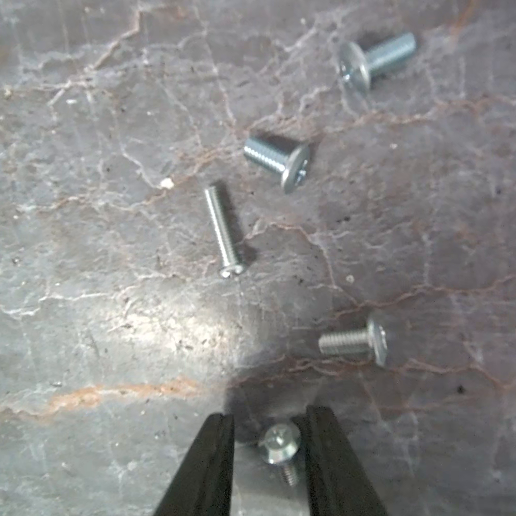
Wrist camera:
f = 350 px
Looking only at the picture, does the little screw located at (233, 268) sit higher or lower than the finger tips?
higher
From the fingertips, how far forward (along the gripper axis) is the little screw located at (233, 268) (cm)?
about 1.5 centimetres
